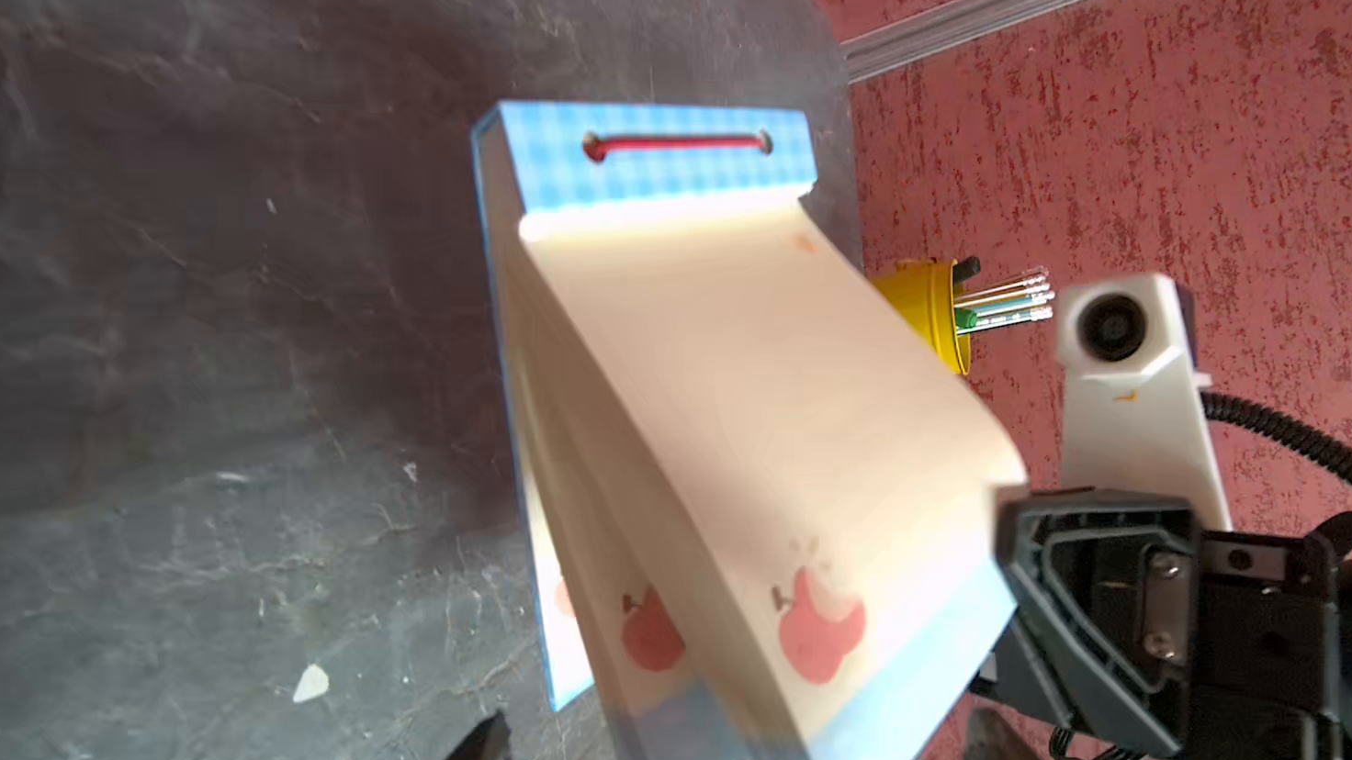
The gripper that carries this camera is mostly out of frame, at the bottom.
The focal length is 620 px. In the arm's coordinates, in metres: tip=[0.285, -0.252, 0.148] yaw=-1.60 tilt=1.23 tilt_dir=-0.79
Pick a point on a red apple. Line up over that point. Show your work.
Red apple: pixel (816, 631)
Where the gripper would land: (256, 685)
Offset right in the image ≈ 0.015 m
Offset up in the image ≈ 0.014 m
Image right, in the arm's axes = (cos(yaw), sin(yaw)) = (cos(-1.60), sin(-1.60)) = (-0.029, -1.000)
Image up, in the arm's axes = (-sin(yaw), cos(yaw)) = (1.000, -0.029)
Move = offset right × image right + offset up × image up = 0.015 × (-0.029, -1.000) + 0.014 × (1.000, -0.029) = (0.014, -0.015) m
Target = tip + move = (0.285, -0.252) + (0.014, -0.015) = (0.299, -0.267) m
Distance to move = √(0.014² + (-0.015)²) = 0.021 m
Lined up before moving (within 0.02 m)? 0.021 ≥ 0.02, so no
